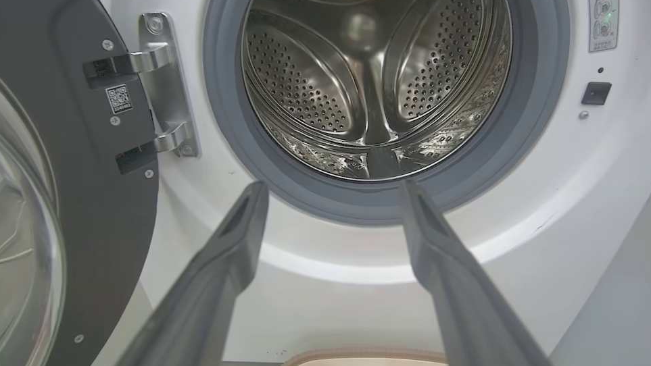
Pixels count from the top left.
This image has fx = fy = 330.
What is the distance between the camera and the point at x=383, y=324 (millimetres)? Close to 481 millimetres.
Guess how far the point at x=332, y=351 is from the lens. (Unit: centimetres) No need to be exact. It's about 45 centimetres away.
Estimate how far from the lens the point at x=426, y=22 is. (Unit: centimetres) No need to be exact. 63 centimetres or so.
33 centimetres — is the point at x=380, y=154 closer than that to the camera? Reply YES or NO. NO
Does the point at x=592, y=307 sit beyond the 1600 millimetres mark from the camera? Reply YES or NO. NO
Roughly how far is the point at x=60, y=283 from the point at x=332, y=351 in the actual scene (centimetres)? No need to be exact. Approximately 34 centimetres.
